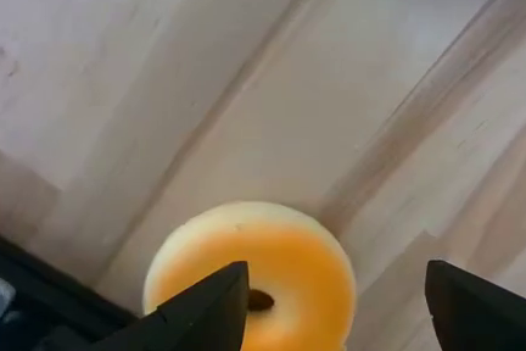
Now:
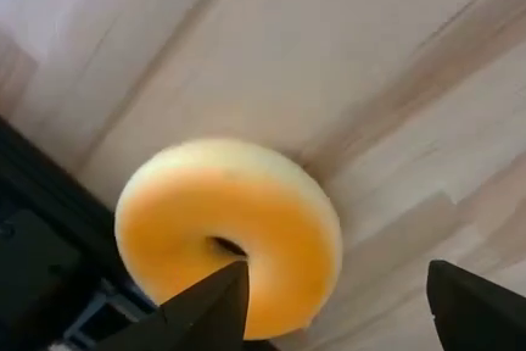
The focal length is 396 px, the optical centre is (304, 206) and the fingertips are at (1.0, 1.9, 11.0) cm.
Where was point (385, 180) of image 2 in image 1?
[381, 229]
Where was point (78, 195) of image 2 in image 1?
[102, 305]
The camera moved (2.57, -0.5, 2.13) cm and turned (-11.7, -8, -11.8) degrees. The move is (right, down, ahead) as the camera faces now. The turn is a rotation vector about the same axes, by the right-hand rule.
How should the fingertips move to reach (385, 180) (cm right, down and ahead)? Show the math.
Same point in image 1: (381, 229)
Lens distortion: small
Without the rotation = (381, 229) rotated by (11.7, 8, 11.8) degrees = (443, 169)
Disparity in x = 443 - 385 = 58 px
Pixels from centre = 443 - 304 = 139 px
Depth = (focal length * move right - pixels from centre * move ahead) / disparity = (396 * 2.57 - 139 * 2.13) / 58 = (1017.72 - 296.07) / 58 = 721.65 / 58 = 12.4 cm
Right of the camera = (x - centre x) * depth / focal length = (385 - 304) * 12.4 / 396 = 2.5 cm
Down from the camera = (y - centre y) * depth / focal length = (180 - 206) * 12.4 / 396 = -0.8 cm
From the fingertips = (right, down, depth) - fingertips = (2.5, -0.8, 12.4) - (1.0, 1.9, 11.0) = (1.5, -2.7, 1.4) cm
Is that point where the fingertips would close? no
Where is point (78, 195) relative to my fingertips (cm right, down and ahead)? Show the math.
Same point in image 1: (102, 305)
Lens distortion: small
Without the rotation = (102, 305) rotated by (11.7, 8, 11.8) degrees = (164, 185)
Disparity in x = 164 - 78 = 86 px
Pixels from centre = 164 - 304 = -140 px
Depth = (focal length * move right - pixels from centre * move ahead) / disparity = (396 * 2.57 - (-140) * 2.13) / 86 = (1017.72 - (-298.2)) / 86 = 1315.92 / 86 = 15.3 cm
Right of the camera = (x - centre x) * depth / focal length = (78 - 304) * 15.3 / 396 = -8.7 cm
Down from the camera = (y - centre y) * depth / focal length = (195 - 206) * 15.3 / 396 = -0.4 cm
From the fingertips = (right, down, depth) - fingertips = (-8.7, -0.4, 15.3) - (1.0, 1.9, 11.0) = (-9.7, -2.3, 4.3) cm
Is that point where the fingertips would close? no
